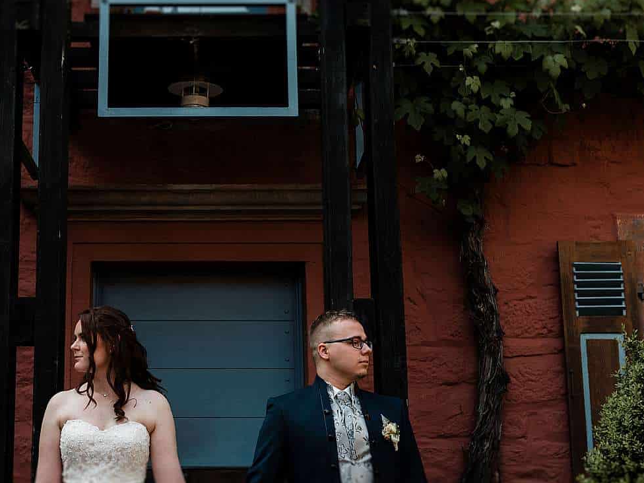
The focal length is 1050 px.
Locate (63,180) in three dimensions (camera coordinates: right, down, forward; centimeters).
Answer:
(-107, -25, 430)

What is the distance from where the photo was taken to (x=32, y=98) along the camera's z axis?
216 inches

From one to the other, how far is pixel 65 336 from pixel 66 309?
0.14 m

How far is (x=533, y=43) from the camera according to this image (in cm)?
553

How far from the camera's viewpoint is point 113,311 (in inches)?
144

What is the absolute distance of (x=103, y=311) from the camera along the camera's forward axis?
363cm

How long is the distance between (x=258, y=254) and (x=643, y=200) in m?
2.07

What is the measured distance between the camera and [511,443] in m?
5.49

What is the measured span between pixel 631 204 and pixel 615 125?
0.44m

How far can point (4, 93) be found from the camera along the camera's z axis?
14.1 feet

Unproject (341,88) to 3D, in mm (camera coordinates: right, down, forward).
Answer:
(80, -647, 4485)

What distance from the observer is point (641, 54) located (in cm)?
568

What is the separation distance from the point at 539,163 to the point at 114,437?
10.3 ft

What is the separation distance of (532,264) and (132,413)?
278 cm

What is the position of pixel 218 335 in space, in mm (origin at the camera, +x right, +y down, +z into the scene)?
(-549, 499, 5585)

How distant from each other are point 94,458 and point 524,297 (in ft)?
9.37

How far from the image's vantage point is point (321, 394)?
11.1 feet

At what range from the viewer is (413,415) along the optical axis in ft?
17.9

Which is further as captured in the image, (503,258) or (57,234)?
(503,258)

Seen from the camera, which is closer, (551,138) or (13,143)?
(13,143)
